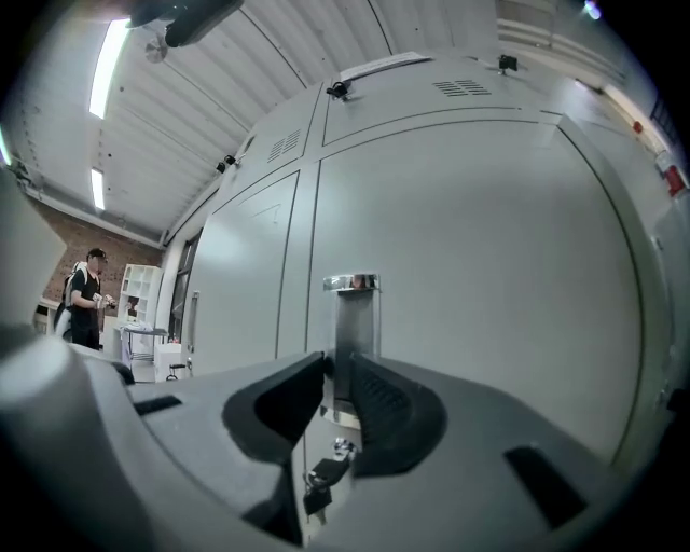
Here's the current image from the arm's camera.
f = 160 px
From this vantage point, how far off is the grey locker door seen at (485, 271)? Around 76 mm
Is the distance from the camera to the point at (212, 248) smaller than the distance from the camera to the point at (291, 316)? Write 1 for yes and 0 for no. 0
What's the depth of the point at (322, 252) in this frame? Around 132 mm
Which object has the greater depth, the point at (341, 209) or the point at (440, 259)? The point at (341, 209)
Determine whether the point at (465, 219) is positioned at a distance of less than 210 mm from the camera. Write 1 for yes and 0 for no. 1
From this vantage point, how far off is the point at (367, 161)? Around 137 mm
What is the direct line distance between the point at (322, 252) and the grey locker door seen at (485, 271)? Around 114 mm
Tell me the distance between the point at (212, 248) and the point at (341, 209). Around 250 mm
